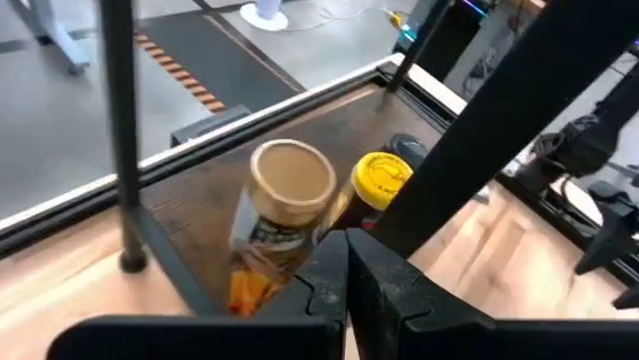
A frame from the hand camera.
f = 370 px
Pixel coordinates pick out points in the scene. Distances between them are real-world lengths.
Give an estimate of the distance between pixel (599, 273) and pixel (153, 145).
Looks like 148.1cm.

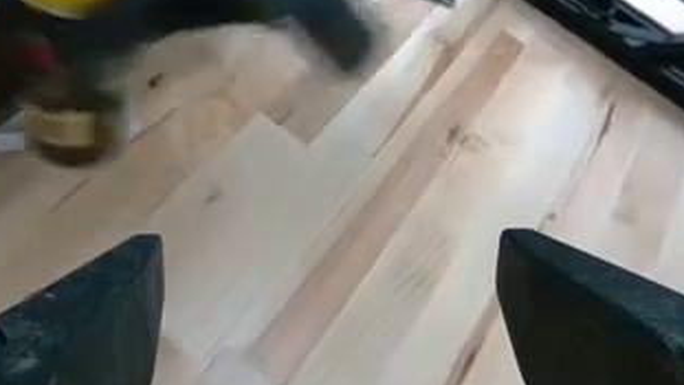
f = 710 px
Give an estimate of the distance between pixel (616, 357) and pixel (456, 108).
Looks like 54.2cm.

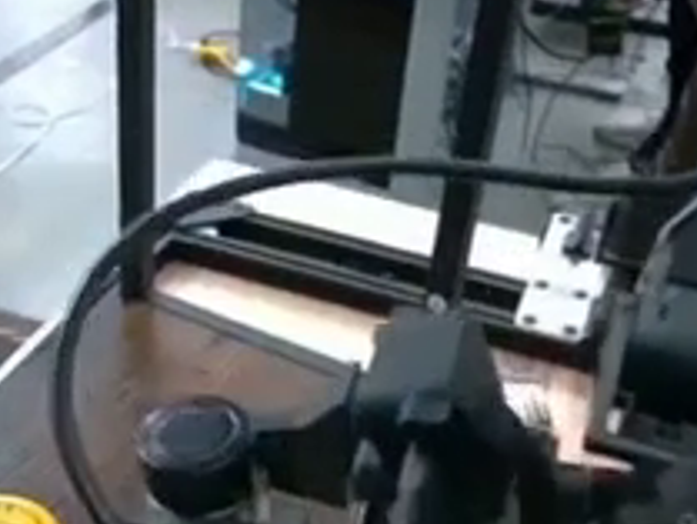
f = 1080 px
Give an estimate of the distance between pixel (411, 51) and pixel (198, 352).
Looks like 195.3cm.

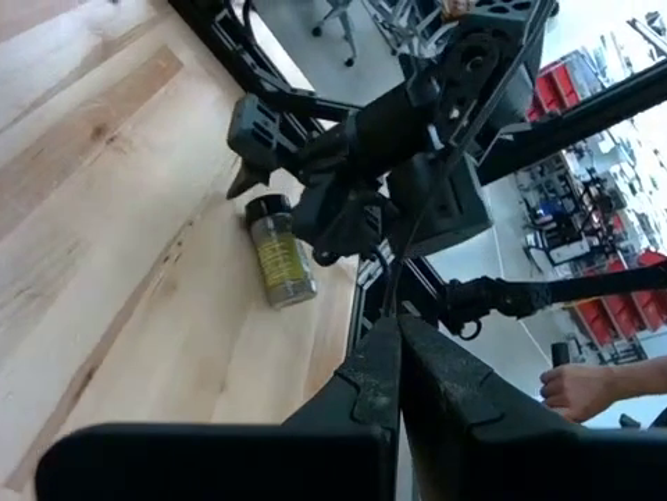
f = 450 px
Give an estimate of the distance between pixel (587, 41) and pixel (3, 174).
Looks like 512.6cm.

